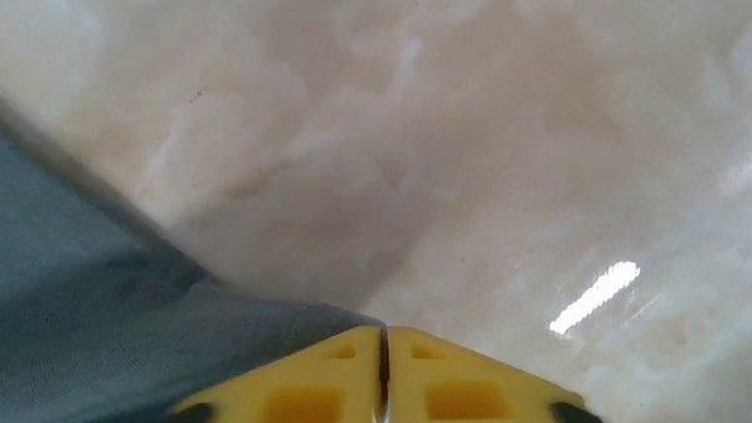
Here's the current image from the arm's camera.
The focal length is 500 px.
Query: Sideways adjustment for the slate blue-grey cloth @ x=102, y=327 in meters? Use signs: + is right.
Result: -0.078
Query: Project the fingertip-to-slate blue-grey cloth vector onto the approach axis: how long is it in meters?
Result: 0.034
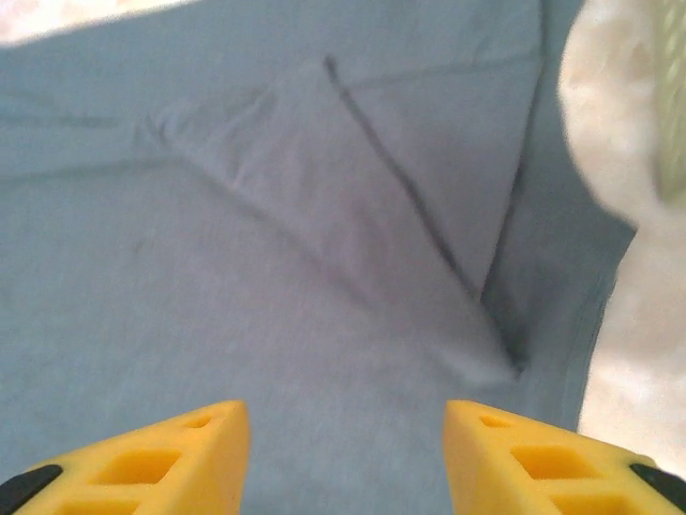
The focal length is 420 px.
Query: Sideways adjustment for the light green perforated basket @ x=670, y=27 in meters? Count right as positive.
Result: 0.155
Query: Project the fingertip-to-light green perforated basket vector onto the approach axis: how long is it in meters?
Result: 0.157
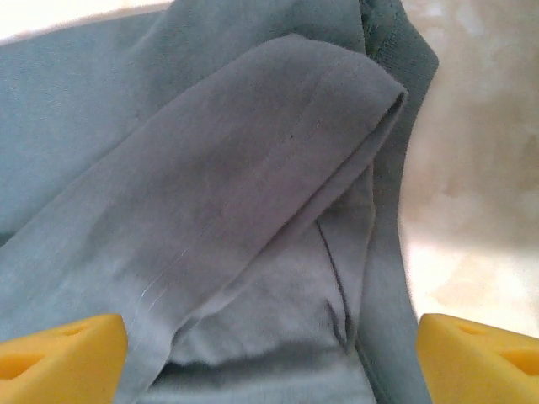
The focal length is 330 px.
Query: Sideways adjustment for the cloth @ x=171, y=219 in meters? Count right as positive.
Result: -0.043
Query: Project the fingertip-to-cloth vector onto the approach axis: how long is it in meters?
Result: 0.057
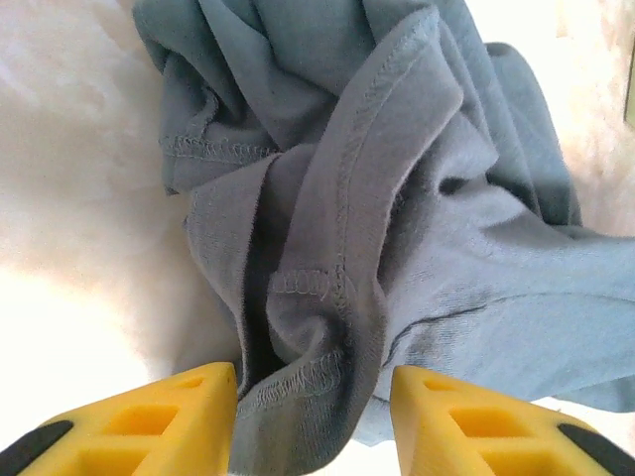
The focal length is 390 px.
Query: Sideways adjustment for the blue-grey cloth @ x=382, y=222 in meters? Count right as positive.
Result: 0.015
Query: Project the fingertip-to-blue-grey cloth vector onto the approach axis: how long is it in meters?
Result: 0.009
